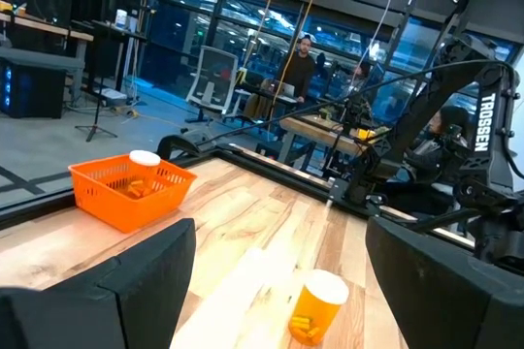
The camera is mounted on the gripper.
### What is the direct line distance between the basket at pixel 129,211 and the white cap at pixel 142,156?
Around 12.1 cm

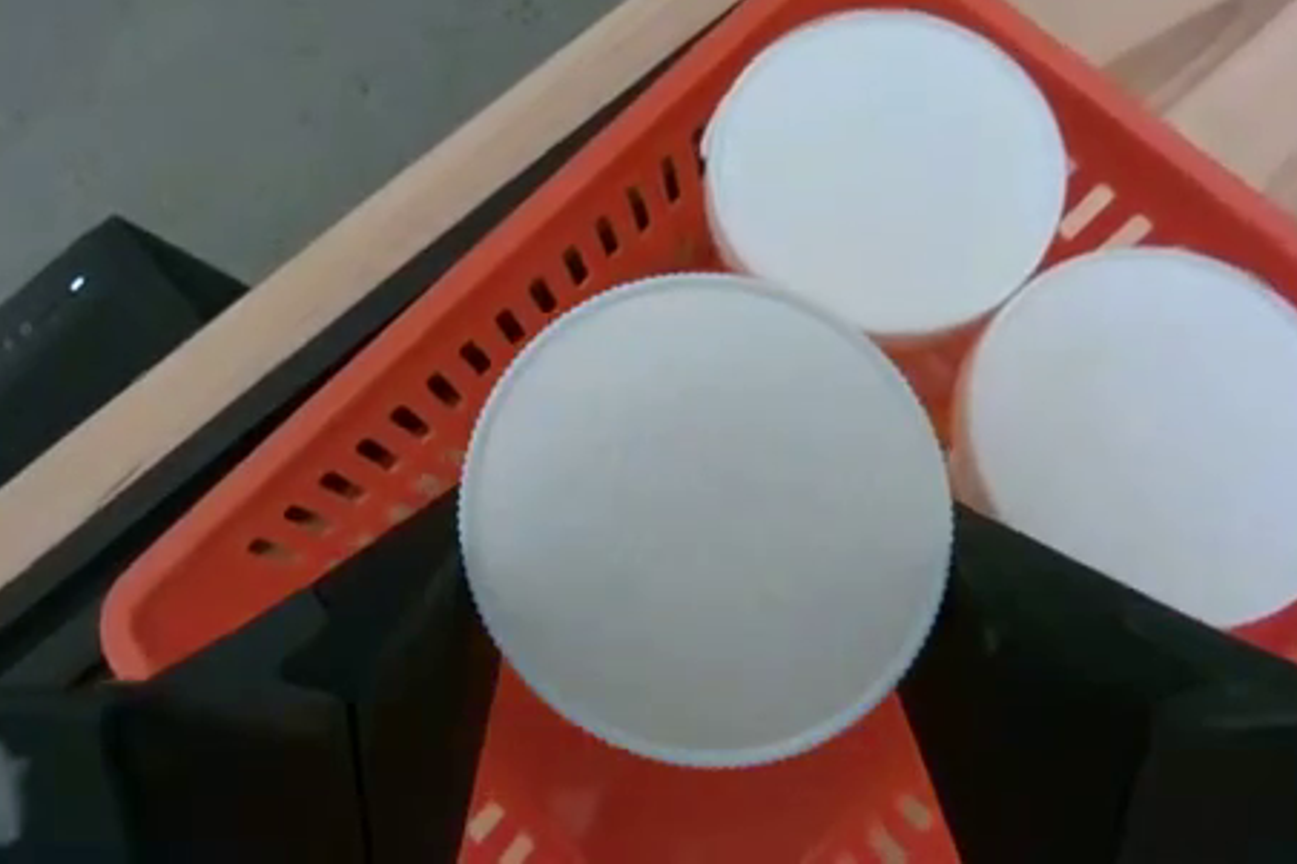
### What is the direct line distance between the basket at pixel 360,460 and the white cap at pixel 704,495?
Around 6.8 cm

